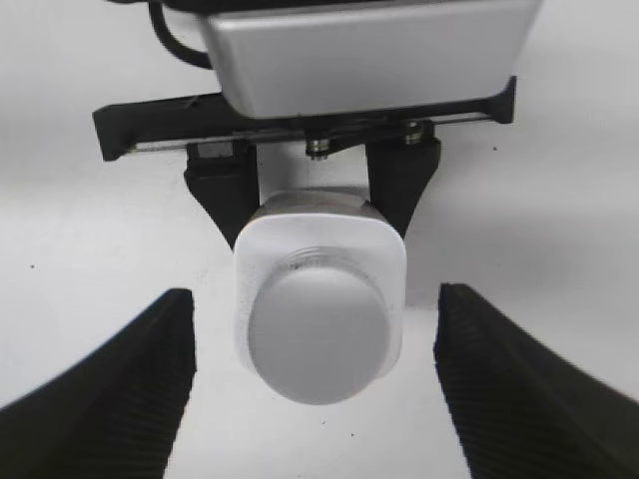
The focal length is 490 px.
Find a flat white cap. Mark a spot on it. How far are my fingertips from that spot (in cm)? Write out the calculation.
Where the fingertips would meet: at (317, 323), depth ~ 12.1 cm
Flat white cap: at (317, 335), depth ~ 12.8 cm
Ahead = object depth - fingertip depth = 12.8 - 12.1 = 0.7 cm
Right of the fingertips ~ 0.0 cm
Down from the fingertips ~ 0.5 cm
Distance = sqrt(ahead**2 + right**2 + down**2) = sqrt(0.7**2 + 0.0**2 + 0.5**2) = 0.9 cm
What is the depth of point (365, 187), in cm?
23.9
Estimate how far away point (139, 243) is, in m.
0.25
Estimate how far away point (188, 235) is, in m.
0.25
